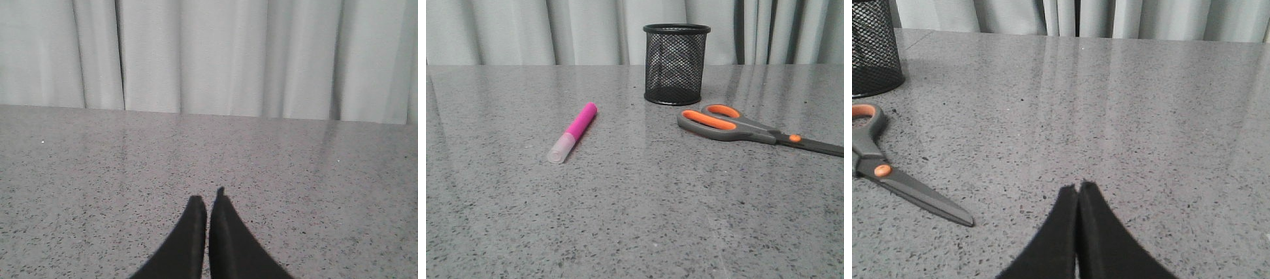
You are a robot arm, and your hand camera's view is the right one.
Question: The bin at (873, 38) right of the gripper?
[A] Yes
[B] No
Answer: B

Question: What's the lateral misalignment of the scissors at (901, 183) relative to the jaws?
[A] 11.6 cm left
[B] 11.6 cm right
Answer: A

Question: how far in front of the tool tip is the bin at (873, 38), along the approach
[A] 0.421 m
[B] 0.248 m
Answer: B

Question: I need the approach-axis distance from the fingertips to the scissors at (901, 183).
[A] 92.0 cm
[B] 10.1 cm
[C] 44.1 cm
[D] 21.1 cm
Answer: B

